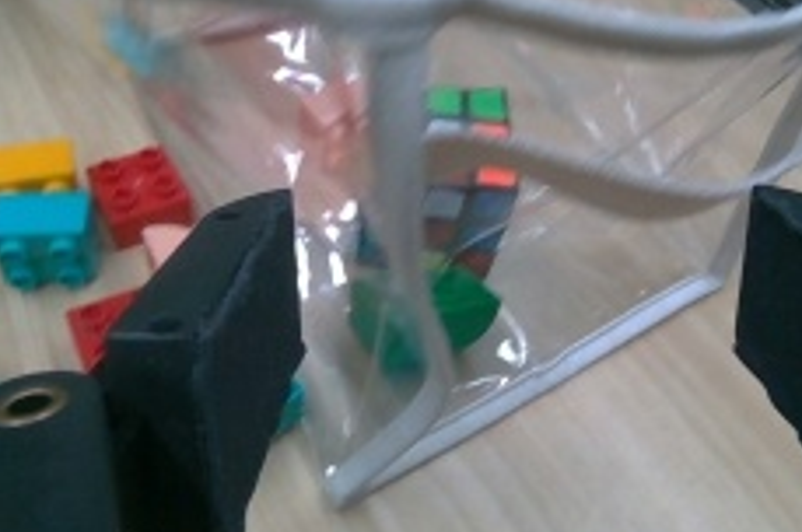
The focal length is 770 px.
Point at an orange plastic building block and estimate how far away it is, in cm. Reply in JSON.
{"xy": [33, 166], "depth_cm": 28.1}
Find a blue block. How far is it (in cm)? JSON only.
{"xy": [43, 246], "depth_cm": 26.8}
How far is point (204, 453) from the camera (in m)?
0.064
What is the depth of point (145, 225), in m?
0.298
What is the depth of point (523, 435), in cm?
28.4
